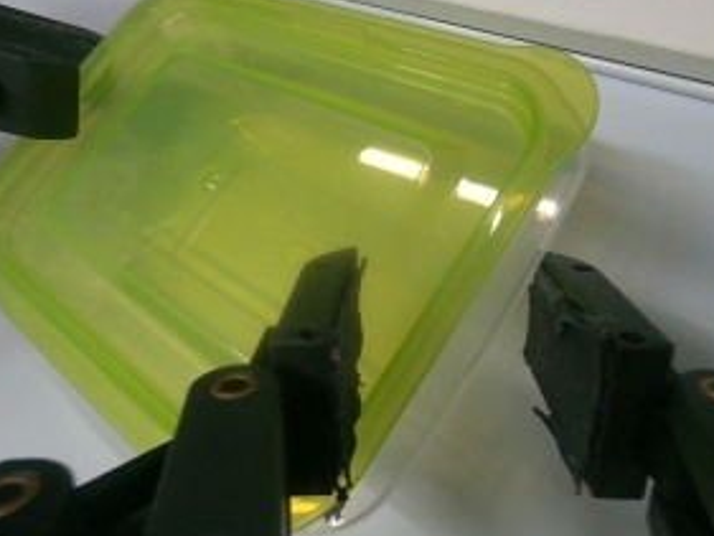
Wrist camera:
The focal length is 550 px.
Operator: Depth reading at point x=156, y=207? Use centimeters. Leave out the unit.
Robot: 17.5
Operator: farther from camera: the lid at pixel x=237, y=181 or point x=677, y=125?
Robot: lid at pixel x=237, y=181
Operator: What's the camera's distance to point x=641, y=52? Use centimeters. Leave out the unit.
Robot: 15.1
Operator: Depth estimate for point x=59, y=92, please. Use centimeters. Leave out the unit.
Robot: 15.4
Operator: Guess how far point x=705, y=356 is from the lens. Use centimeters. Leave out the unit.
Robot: 12.2
